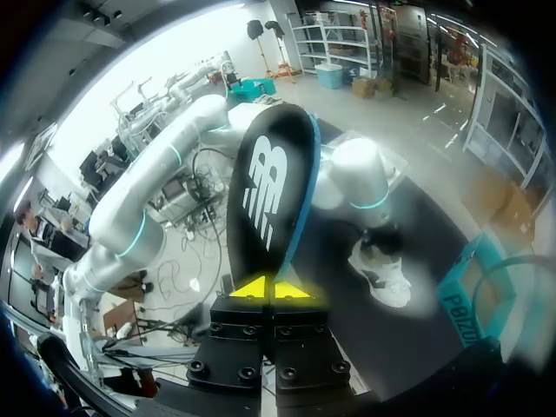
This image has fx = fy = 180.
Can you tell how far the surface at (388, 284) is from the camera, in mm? 457
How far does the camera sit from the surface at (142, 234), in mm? 294
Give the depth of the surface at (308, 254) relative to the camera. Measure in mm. 671
